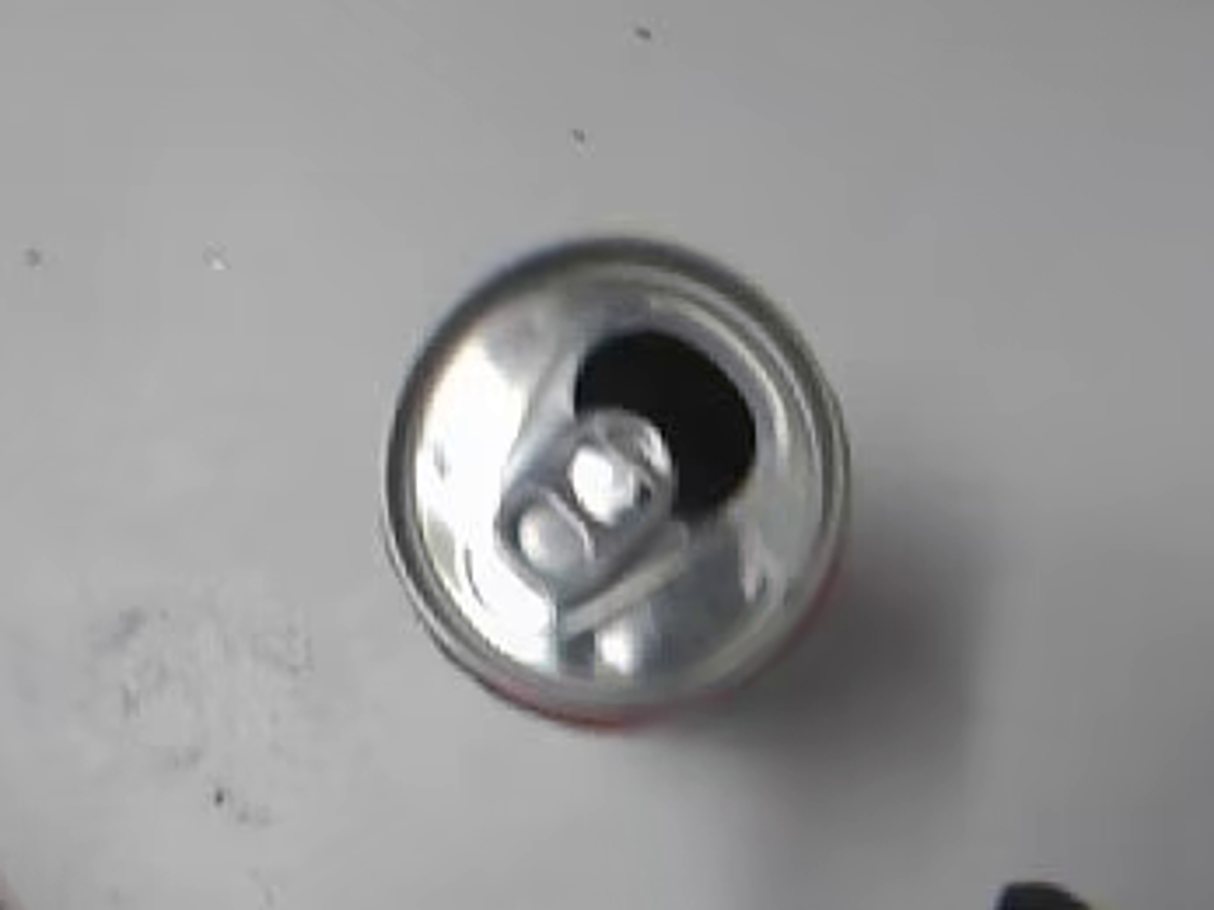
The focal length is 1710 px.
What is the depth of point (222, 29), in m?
0.34
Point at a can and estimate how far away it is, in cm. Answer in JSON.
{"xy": [617, 456], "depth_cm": 19.0}
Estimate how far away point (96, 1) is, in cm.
34.6
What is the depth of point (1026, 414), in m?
0.33
